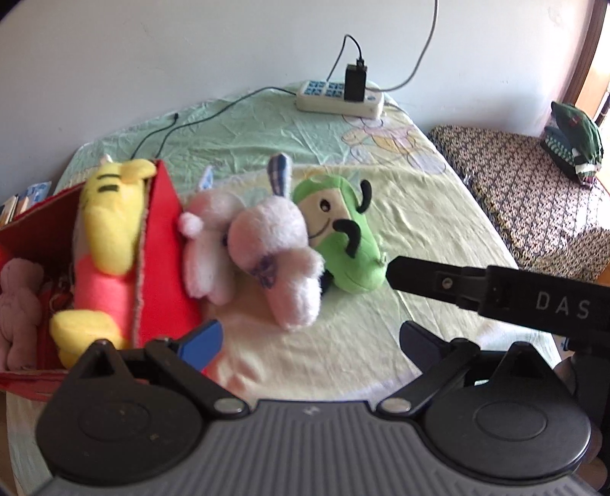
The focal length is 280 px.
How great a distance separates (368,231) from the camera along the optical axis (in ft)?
0.875

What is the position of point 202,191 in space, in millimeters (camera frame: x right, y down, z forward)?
(-115, -65, 272)

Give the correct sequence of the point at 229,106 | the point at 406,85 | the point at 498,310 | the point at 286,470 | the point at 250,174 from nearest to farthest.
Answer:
the point at 286,470, the point at 498,310, the point at 250,174, the point at 229,106, the point at 406,85

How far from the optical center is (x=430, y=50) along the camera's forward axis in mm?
543

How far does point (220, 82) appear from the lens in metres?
0.516

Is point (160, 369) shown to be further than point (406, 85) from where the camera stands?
No

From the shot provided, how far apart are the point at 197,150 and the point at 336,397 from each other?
0.424 metres

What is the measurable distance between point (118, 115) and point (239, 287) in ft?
1.788

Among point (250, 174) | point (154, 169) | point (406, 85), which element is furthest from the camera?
point (406, 85)

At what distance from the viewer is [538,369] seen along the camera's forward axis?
6.4 centimetres

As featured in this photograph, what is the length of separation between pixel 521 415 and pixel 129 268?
208 millimetres

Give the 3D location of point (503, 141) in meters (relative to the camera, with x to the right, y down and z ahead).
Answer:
(0.600, -0.355, 0.699)

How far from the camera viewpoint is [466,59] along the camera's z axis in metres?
0.570

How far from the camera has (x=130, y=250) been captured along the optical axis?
0.159 meters

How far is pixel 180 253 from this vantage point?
246mm

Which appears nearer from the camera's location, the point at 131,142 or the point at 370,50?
the point at 131,142

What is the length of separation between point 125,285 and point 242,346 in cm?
13.4

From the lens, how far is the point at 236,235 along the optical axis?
0.238 metres

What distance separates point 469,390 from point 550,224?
716mm

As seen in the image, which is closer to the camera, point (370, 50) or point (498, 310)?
point (498, 310)

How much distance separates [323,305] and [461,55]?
30.22 inches

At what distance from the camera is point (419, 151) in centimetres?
42.8

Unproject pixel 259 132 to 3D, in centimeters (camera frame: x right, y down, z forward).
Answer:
(-9.6, -21.2, 45.7)
